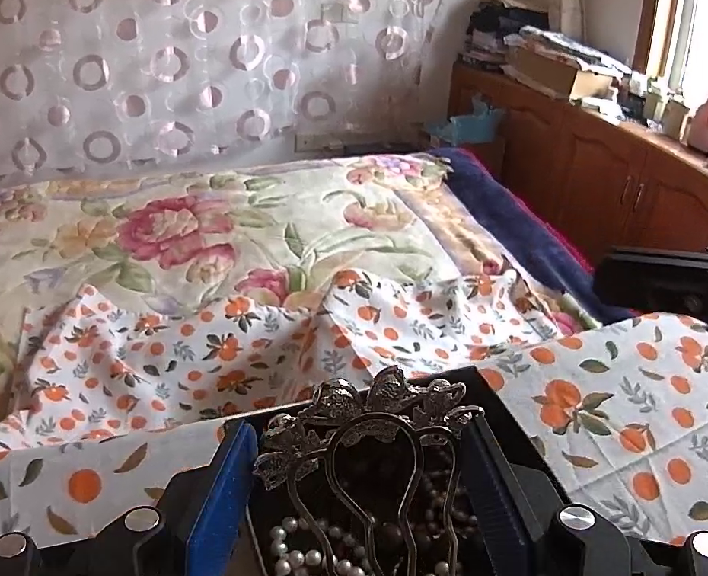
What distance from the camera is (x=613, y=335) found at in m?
0.344

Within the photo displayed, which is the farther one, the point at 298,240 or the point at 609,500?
the point at 298,240

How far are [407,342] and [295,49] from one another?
1.610m

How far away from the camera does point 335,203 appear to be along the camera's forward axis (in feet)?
3.630

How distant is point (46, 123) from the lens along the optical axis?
1.525m

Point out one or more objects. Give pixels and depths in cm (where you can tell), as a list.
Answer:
- orange-print cloth [651,425]: 26.9 cm
- floral bedspread [209,242]: 93.8 cm
- ornate silver hair comb [373,463]
- wooden cabinet [605,174]: 138.2 cm

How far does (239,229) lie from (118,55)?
3.826ft

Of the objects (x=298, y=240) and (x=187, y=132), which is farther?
(x=187, y=132)

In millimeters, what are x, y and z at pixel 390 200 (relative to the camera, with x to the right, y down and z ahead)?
(91, -216, 1147)

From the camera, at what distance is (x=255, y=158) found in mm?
1988

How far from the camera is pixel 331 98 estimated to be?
193.3 centimetres

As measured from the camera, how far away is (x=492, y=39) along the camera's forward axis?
1832mm

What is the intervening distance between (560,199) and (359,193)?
2.903 ft

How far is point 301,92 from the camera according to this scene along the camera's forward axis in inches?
74.29

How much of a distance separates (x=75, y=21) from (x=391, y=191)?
1416 millimetres

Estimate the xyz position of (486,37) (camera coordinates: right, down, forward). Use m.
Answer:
(0.595, -1.147, 1.862)

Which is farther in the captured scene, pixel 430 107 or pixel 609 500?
pixel 430 107

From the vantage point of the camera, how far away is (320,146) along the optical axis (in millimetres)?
2061
